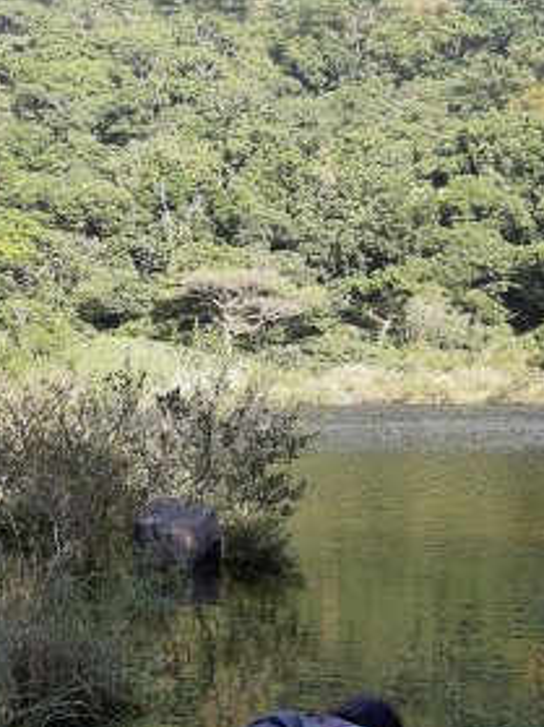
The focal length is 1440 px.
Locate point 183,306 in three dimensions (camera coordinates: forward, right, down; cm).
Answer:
(4401, -271, -175)

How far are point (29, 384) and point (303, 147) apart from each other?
43.6 meters

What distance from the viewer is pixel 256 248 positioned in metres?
49.4

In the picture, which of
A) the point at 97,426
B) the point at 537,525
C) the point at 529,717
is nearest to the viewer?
the point at 529,717

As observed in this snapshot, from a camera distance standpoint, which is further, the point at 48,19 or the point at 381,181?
the point at 48,19

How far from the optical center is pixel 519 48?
63535 millimetres

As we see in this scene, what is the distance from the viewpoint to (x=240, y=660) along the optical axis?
320 inches

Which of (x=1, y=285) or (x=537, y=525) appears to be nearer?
(x=537, y=525)

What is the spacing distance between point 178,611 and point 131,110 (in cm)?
4801

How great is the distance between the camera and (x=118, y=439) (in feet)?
39.2

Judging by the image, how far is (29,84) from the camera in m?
55.9

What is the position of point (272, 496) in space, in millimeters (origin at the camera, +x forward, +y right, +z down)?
(12971, -1, 1202)

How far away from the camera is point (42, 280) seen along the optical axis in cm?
4238

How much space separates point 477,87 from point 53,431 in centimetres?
5181

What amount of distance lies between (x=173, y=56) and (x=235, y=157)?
333 inches

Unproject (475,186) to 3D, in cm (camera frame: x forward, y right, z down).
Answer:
(5041, 702, -612)

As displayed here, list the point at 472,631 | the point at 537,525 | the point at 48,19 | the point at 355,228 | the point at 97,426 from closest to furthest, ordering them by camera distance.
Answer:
the point at 472,631 → the point at 97,426 → the point at 537,525 → the point at 355,228 → the point at 48,19

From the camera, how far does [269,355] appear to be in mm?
43950

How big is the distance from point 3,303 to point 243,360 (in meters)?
7.00

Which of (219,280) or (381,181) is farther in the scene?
(381,181)

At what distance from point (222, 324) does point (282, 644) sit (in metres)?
35.5

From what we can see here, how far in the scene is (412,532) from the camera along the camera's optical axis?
14.1 metres

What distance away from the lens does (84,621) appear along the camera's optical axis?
274 inches
